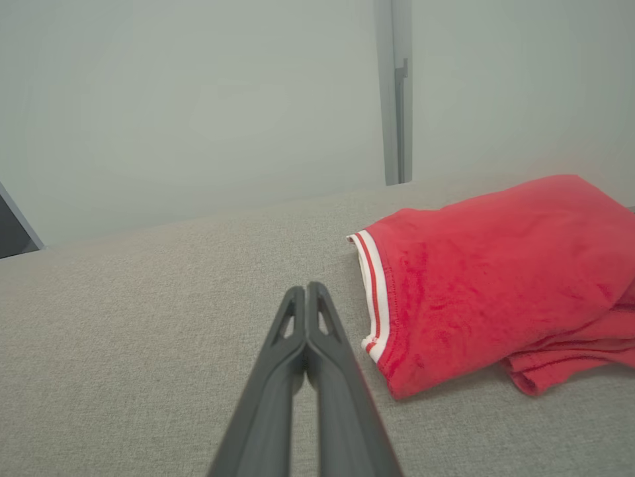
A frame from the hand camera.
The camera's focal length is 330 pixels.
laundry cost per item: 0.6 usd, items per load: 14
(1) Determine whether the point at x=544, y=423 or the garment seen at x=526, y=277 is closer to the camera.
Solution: the point at x=544, y=423
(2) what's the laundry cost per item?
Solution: 0.6 usd
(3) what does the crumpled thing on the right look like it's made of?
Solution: it seems to be made of a soft, velvety fabric.
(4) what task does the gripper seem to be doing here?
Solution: probably picking up or folding clothing
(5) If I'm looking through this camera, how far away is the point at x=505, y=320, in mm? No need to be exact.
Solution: 200 millimetres
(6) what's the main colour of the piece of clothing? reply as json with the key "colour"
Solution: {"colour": "red"}
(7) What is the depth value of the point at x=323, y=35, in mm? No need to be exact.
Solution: 684 millimetres
